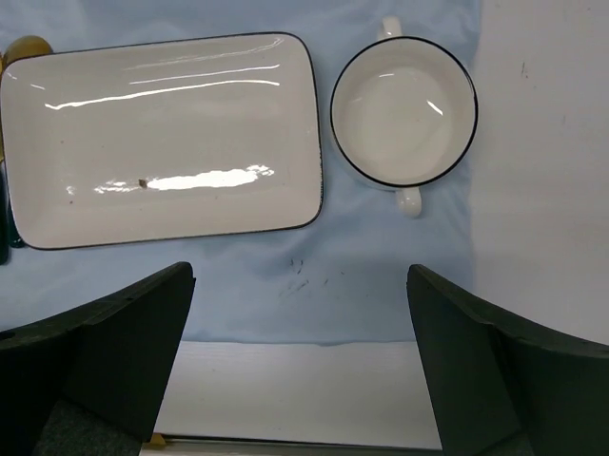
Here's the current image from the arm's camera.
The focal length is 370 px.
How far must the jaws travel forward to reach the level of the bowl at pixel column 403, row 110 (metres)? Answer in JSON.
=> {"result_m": 0.182}
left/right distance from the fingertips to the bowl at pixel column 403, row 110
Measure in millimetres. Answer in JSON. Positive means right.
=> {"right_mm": 77}
